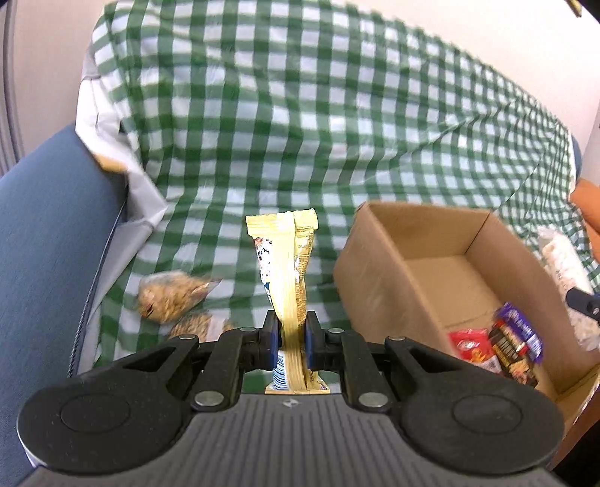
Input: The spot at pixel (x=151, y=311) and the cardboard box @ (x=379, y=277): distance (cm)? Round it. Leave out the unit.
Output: 24
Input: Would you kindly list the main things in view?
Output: I can see a black gripper, a yellow packet, a checked cloth, an open cardboard box with colorful packets in it, clear bags of tan food, a bag of something whitish at the right and blue padded upholstery.
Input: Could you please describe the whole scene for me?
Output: A black gripper is holding a packet upright above a green and white checked cloth, which is spread over what looks like a blue padded seat. To the right is an open cardboard box with a few colorful packets inside, and two clear bags of tan food lie on the cloth to the left.
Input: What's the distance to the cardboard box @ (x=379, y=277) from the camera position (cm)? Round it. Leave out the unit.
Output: 28
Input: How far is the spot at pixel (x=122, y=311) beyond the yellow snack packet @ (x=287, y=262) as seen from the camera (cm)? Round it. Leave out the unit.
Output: 14
